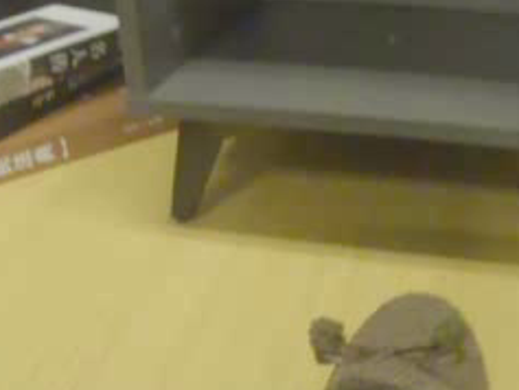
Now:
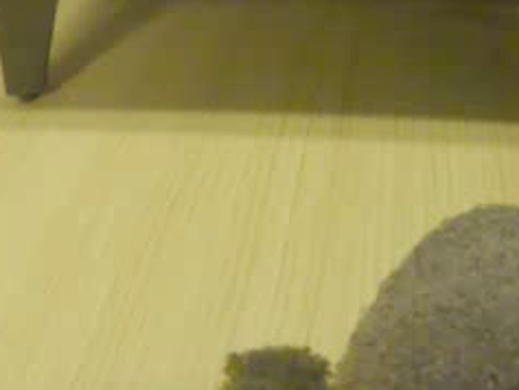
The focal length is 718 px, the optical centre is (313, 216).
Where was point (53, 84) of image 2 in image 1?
[198, 214]
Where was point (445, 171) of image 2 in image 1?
[409, 282]
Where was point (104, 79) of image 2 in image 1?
[227, 214]
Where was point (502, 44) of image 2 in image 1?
[456, 214]
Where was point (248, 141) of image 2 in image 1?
[308, 256]
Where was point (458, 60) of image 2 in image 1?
[429, 222]
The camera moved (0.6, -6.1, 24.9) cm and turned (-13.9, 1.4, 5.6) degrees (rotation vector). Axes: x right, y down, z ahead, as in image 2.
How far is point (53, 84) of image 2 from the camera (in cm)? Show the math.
Same point in image 1: (198, 214)
Lens distortion: too large to triangulate
Estimated depth ≈ 33.9 cm
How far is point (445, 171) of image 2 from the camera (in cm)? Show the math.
Same point in image 1: (409, 282)
Lens distortion: too large to triangulate
Estimated depth ≈ 26.7 cm
